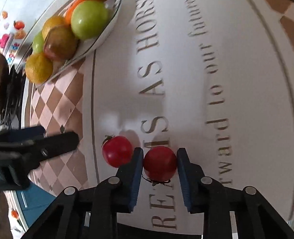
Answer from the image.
Given the yellow citrus at (38, 68) and the spot at pixel (190, 193), return the one closer to the camera. Answer in JSON.
Answer: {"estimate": "spot at pixel (190, 193)"}
Tell me how far into the scene the spot at pixel (231, 10) sits, measured from the camera. (Unit: m) Answer in JSON.
Answer: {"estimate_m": 0.109}
So how far away from us is the spot at pixel (285, 81) in this picture? (Unit: m) Answer in JSON.
Answer: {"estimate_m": 0.085}
Depth to the shallow white dish at (110, 23), please. (Unit: m) Answer in JSON.
Answer: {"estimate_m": 0.155}
